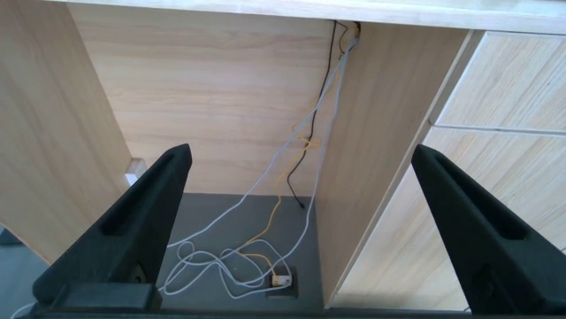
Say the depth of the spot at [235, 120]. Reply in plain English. Looking through the camera, the spot at [235, 120] is about 1.025 m away.
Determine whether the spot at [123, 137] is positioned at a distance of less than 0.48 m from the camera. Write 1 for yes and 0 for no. 0
